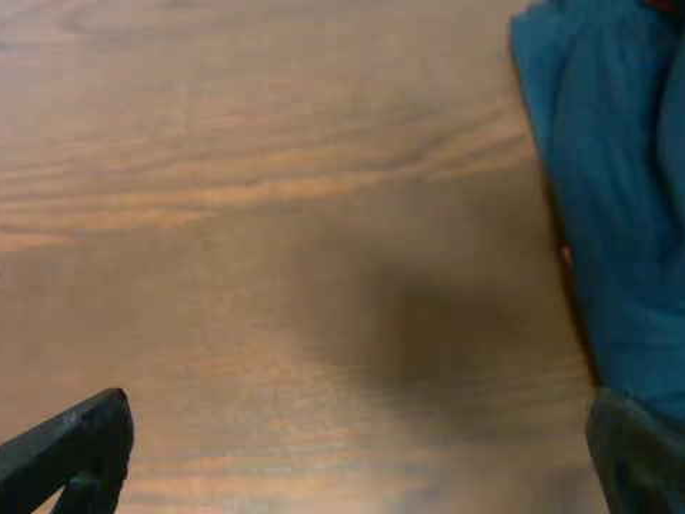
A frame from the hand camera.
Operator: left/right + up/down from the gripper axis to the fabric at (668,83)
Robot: Right 18.4 cm and up 5.1 cm
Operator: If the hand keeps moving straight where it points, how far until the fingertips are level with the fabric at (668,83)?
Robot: 21.9 cm
